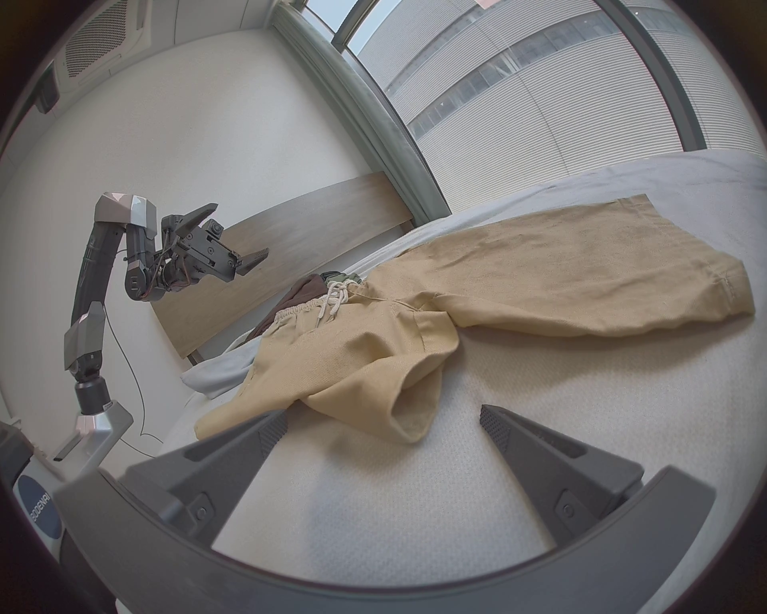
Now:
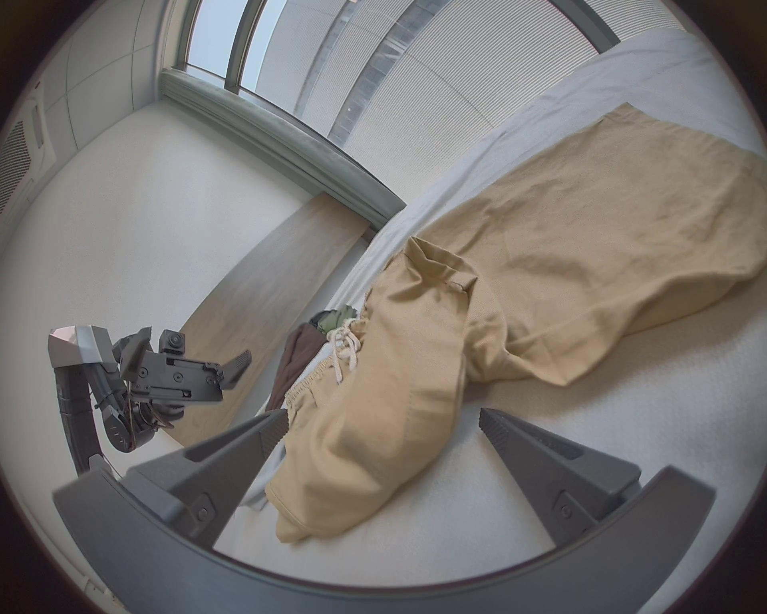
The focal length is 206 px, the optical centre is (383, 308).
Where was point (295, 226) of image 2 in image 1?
[344, 191]
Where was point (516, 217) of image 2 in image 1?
[494, 252]
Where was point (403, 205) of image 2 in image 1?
[447, 213]
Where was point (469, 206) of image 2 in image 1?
[472, 233]
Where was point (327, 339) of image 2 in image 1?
[327, 291]
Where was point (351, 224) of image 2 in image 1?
[395, 211]
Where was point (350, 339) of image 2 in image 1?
[342, 293]
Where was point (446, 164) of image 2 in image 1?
[501, 193]
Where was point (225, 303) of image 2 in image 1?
[257, 232]
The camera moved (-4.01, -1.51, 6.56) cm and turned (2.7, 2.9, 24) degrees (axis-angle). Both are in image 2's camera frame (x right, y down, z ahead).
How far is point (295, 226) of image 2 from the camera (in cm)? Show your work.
Same point in image 1: (344, 191)
Lens distortion: too large to triangulate
Depth ≈ 104.9 cm
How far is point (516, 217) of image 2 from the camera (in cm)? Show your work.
Same point in image 1: (494, 252)
Lens distortion: too large to triangulate
Depth ≈ 15.8 cm
